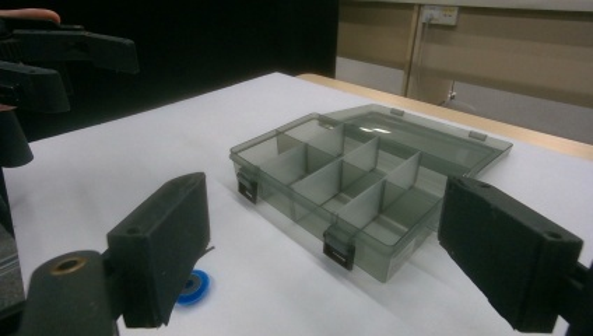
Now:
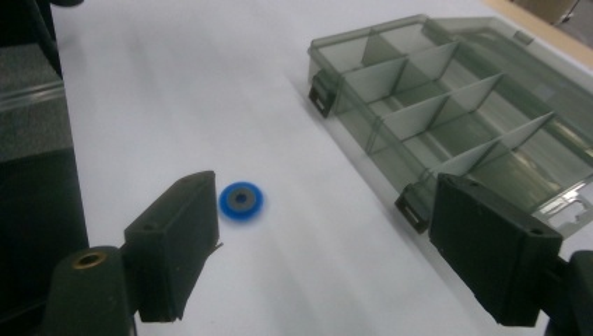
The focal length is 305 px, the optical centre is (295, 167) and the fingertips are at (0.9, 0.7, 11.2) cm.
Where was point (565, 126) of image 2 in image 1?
[433, 159]
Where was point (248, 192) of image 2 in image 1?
[194, 277]
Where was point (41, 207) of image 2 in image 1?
out of view
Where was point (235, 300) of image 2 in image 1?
out of view
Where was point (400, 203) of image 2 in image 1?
[327, 250]
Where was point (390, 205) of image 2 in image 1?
[321, 255]
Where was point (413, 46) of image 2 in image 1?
[314, 136]
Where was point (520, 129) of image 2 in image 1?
[401, 168]
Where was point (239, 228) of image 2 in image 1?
[190, 311]
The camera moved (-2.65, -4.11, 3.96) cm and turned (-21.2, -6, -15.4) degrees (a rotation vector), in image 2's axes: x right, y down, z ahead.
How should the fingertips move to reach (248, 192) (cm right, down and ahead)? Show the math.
Same point in image 1: (194, 277)
Lens distortion: small
With the camera's turn undone = (194, 277) rotated by (21.2, 6, 15.4) degrees = (223, 136)
Shift in y = 136 - 192 = -56 px
Pixels from centre = 136 - 167 = -31 px
Depth = (focal length * move down - pixels from centre * move ahead) / shift = (305 * (-4.11) - (-31) * 3.96) / (-56) = (-1253.55 - (-122.76)) / (-56) = -1130.79 / (-56) = 20.2 cm
Right of the camera = (x - centre x) * depth / focal length = (248 - 295) * 20.2 / 305 = -3.1 cm
Down from the camera = (y - centre y) * depth / focal length = (192 - 167) * 20.2 / 305 = 1.7 cm
From the fingertips = (right, down, depth) - fingertips = (-3.1, 1.7, 20.2) - (0.9, 0.7, 11.2) = (-4.0, 1.0, 9.0) cm
Between the fingers? no
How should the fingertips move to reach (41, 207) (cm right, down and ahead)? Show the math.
Same point in image 1: out of view, so can't triangulate
Depth by eye ~ 25.1 cm
Right of the camera ~ -21.2 cm
Down from the camera ~ 3.3 cm
From the fingertips = (right, down, depth) - fingertips = (-21.2, 3.3, 25.1) - (0.9, 0.7, 11.2) = (-22.1, 2.6, 13.9) cm
Between the fingers? no
